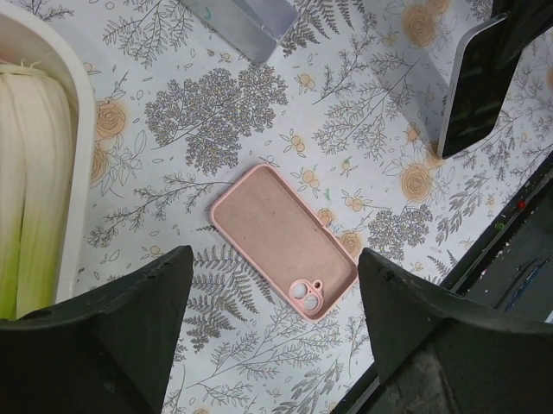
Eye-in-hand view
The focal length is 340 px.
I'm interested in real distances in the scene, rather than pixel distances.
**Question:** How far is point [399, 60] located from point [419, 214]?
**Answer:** 16.7 centimetres

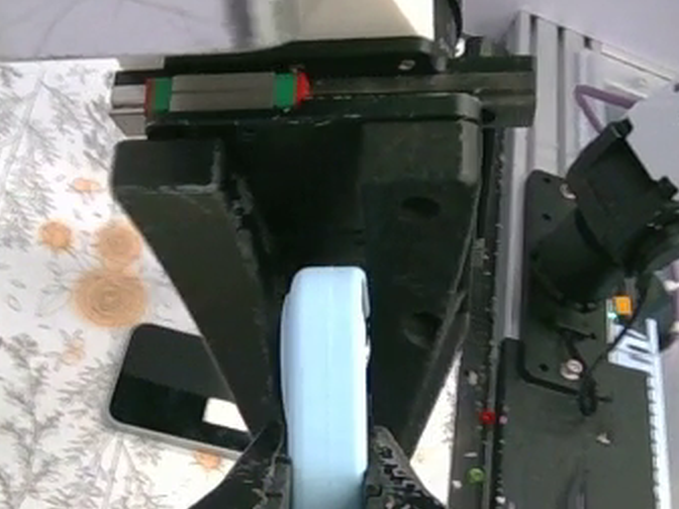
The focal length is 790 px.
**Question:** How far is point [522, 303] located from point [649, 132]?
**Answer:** 15.6 centimetres

